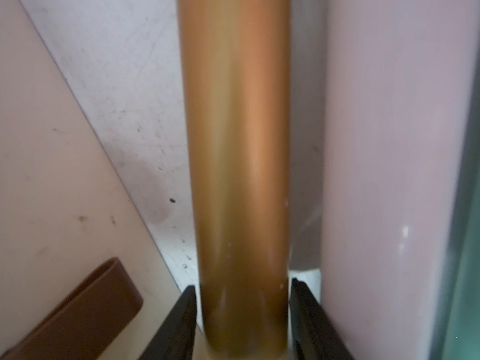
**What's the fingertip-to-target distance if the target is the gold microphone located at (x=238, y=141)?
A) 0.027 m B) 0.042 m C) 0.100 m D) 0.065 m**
D

